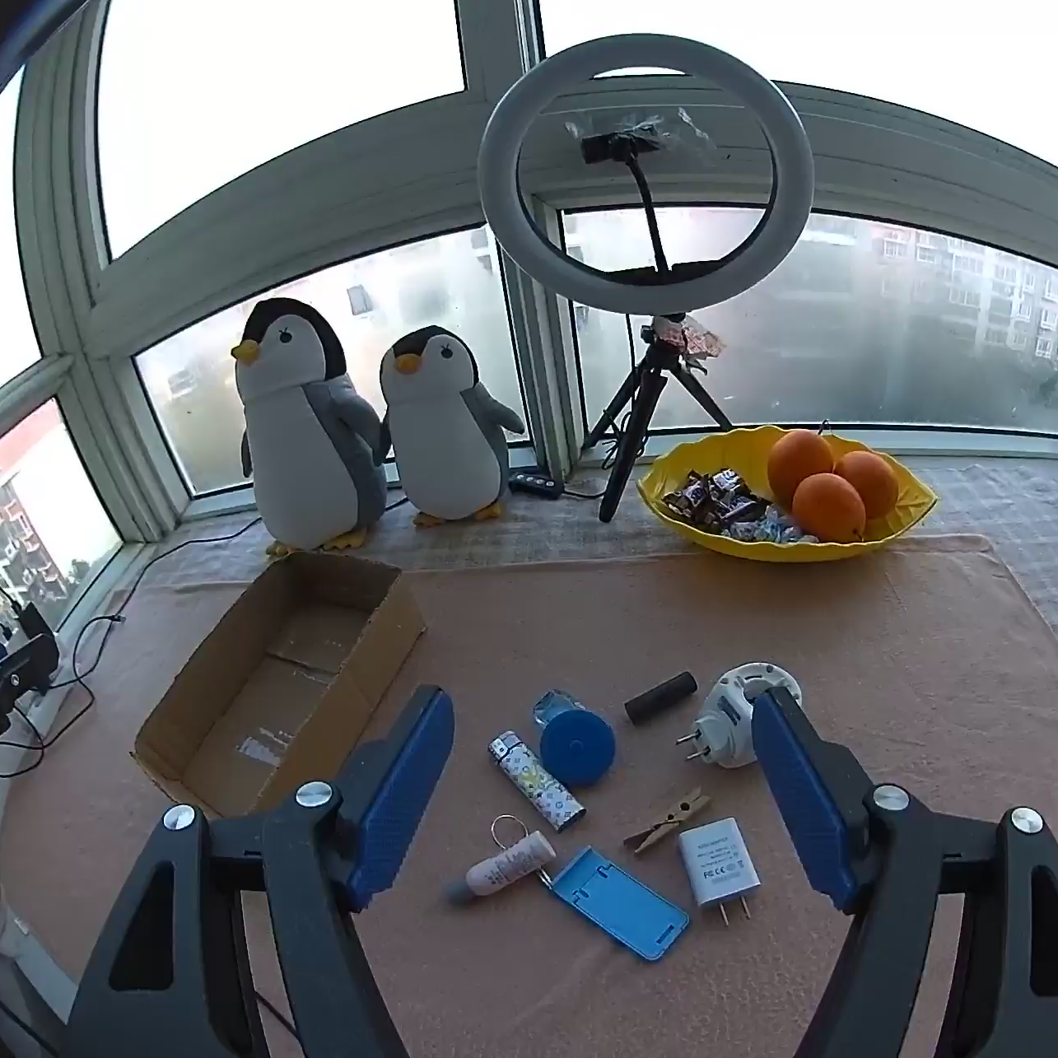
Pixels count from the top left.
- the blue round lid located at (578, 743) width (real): 5.0 cm
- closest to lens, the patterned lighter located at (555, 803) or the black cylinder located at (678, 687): the patterned lighter
